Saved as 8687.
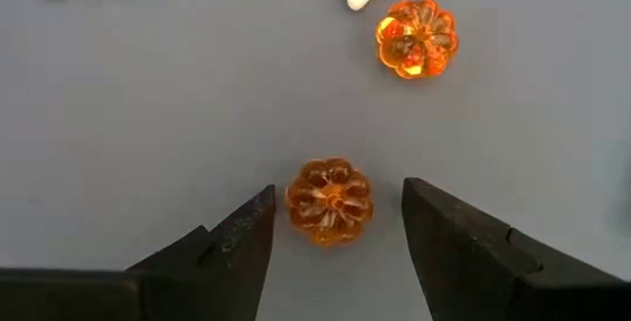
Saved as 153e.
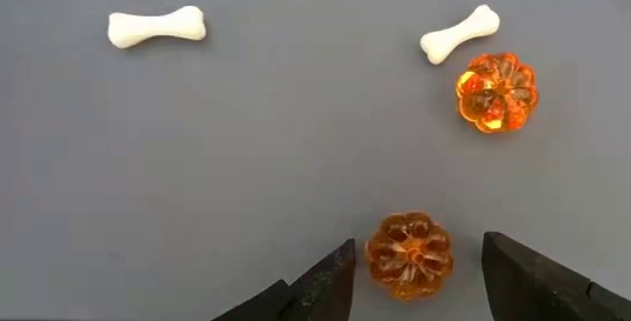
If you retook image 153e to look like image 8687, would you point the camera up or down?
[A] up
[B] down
B
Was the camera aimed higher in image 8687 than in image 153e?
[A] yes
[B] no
B
